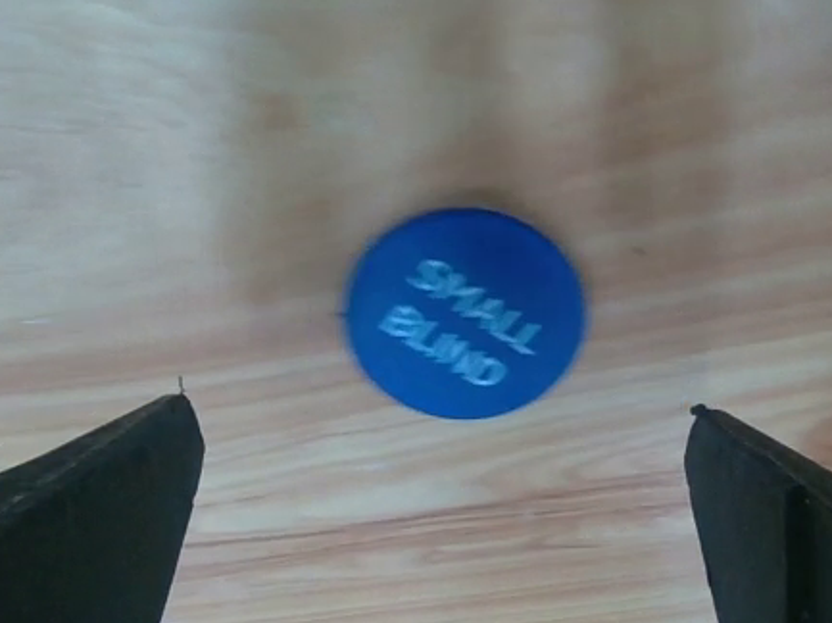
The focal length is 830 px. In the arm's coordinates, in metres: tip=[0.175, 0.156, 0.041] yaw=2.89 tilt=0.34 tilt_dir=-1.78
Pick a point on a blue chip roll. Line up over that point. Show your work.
Blue chip roll: at (465, 312)
Spot straight below the gripper: (445, 351)
Gap right in the image ≈ 0.004 m
Gap up in the image ≈ 0.008 m
Image right, in the arm's axes = (cos(yaw), sin(yaw)) = (cos(2.89), sin(2.89)) = (-0.969, 0.249)
Image up, in the arm's axes = (-sin(yaw), cos(yaw)) = (-0.249, -0.969)
Move = gap right * image right + gap up * image up = 0.004 * (-0.969, 0.249) + 0.008 * (-0.249, -0.969) = (-0.006, -0.007) m
Target = tip + move = (0.175, 0.156) + (-0.006, -0.007) = (0.169, 0.149) m
Distance to move = sqrt((-0.006)^2 + (-0.007)^2) = 0.009 m
Lined up already (within 0.02 m)? 0.009 < 0.02, so yes
